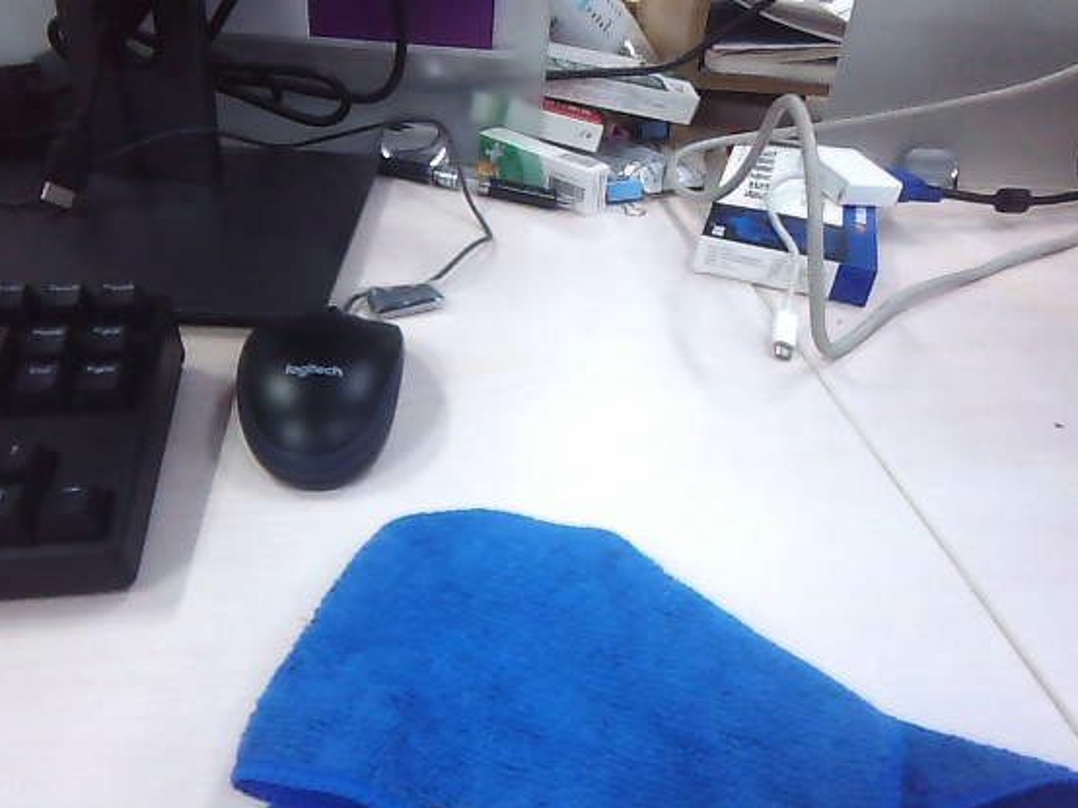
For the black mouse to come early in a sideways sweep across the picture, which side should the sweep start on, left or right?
left
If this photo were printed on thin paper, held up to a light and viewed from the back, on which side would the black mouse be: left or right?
right
